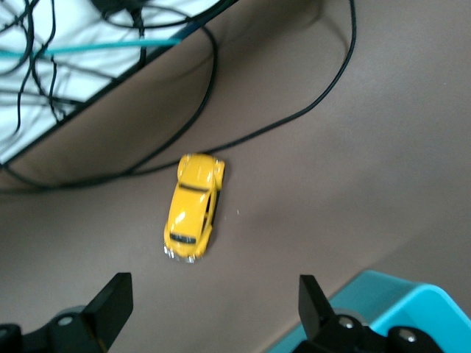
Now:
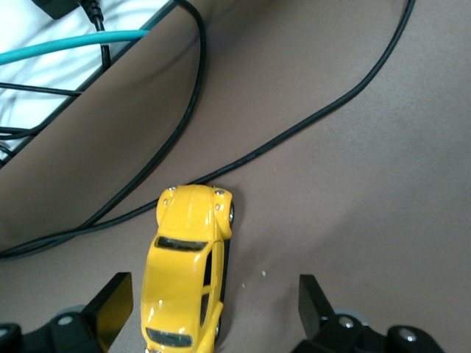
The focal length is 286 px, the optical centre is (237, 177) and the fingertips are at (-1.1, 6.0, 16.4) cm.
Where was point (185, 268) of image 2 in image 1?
[195, 201]
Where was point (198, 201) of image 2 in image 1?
[205, 164]
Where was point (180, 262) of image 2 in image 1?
[192, 198]
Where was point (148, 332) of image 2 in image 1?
[171, 234]
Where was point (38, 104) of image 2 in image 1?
[88, 82]
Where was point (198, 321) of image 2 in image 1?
[200, 230]
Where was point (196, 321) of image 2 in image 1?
[199, 230]
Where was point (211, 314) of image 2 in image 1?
[206, 229]
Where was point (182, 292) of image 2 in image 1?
[193, 213]
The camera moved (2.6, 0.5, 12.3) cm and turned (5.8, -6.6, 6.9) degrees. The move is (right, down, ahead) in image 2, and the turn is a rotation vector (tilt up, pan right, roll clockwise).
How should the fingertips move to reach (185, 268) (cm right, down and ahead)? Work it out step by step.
Match in image 1: (195, 201)
Lens distortion: small
Corrected for the turn = (195, 201) rotated by (-5.8, 6.6, -6.9) degrees = (233, 233)
Disparity in x = 233 - 185 = 48 px
Pixels from centre = 233 - 237 = -4 px
Depth = (focal length * move right - pixels from centre * move ahead) / disparity = (286 * 2.6 - (-4) * 12.3) / 48 = (743.6 - (-49.2)) / 48 = 792.8 / 48 = 16.5 cm
Right of the camera = (x - centre x) * depth / focal length = (185 - 237) * 16.5 / 286 = -3.0 cm
Down from the camera = (y - centre y) * depth / focal length = (268 - 177) * 16.5 / 286 = 5.2 cm
From the fingertips = (right, down, depth) - fingertips = (-3.0, 5.2, 16.5) - (-1.1, 6.0, 16.4) = (-1.9, -0.8, 0.1) cm
Between the fingers? yes
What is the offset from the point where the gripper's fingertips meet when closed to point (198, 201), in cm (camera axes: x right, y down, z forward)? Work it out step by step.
Match in image 1: (205, 164)
Lens distortion: small
Corrected for the turn = (205, 164) rotated by (-5.8, 6.6, -6.9) degrees = (238, 195)
Disparity in x = 238 - 198 = 40 px
Pixels from centre = 238 - 237 = 1 px
Depth = (focal length * move right - pixels from centre * move ahead) / disparity = (286 * 2.6 - 1 * 12.3) / 40 = (743.6 - 12.3) / 40 = 731.3 / 40 = 18.3 cm
Right of the camera = (x - centre x) * depth / focal length = (198 - 237) * 18.3 / 286 = -2.5 cm
Down from the camera = (y - centre y) * depth / focal length = (201 - 177) * 18.3 / 286 = 1.5 cm
From the fingertips = (right, down, depth) - fingertips = (-2.5, 1.5, 18.3) - (-1.1, 6.0, 16.4) = (-1.4, -4.5, 1.9) cm
Between the fingers? no
